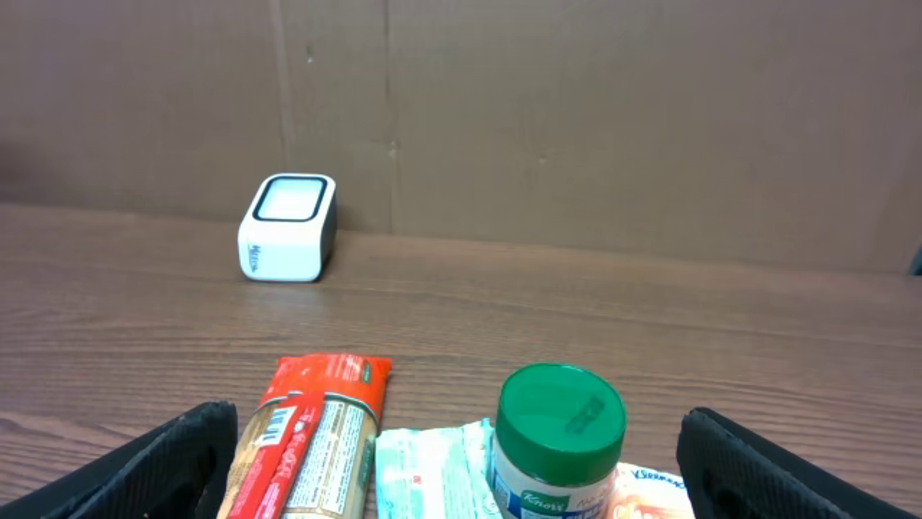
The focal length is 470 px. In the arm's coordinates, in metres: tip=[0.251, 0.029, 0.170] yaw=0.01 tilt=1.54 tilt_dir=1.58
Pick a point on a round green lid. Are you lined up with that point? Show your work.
Round green lid: pixel (562, 417)
Going straight down, the gripper lands: below the image
Offset right in the image ≈ 0.055 m
Offset up in the image ≈ 0.103 m
Image right, in the arm's axes = (cos(yaw), sin(yaw)) = (cos(0.01), sin(0.01)) = (1.000, 0.010)
Image up, in the arm's axes = (-sin(yaw), cos(yaw)) = (-0.010, 1.000)
Move = offset right × image right + offset up × image up = 0.055 × (1.000, 0.010) + 0.103 × (-0.010, 1.000) = (0.054, 0.104) m
Target = tip + move = (0.251, 0.029) + (0.054, 0.104) = (0.305, 0.133) m
Length of the move = √(0.054² + 0.104²) = 0.117 m
Lined up (within 0.02 m)? 0.117 ≥ 0.02, so no
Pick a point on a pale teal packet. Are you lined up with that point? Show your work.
Pale teal packet: pixel (430, 470)
Going straight down, the gripper lands: below the image
Offset right in the image ≈ -0.011 m
Offset up in the image ≈ 0.118 m
Image right, in the arm's axes = (cos(yaw), sin(yaw)) = (cos(0.01), sin(0.01)) = (1.000, 0.010)
Image up, in the arm's axes = (-sin(yaw), cos(yaw)) = (-0.010, 1.000)
Move = offset right × image right + offset up × image up = -0.011 × (1.000, 0.010) + 0.118 × (-0.010, 1.000) = (-0.012, 0.118) m
Target = tip + move = (0.251, 0.029) + (-0.012, 0.118) = (0.239, 0.147) m
Length of the move = √((-0.012)² + 0.118²) = 0.119 m
Lined up (within 0.02 m)? 0.119 ≥ 0.02, so no
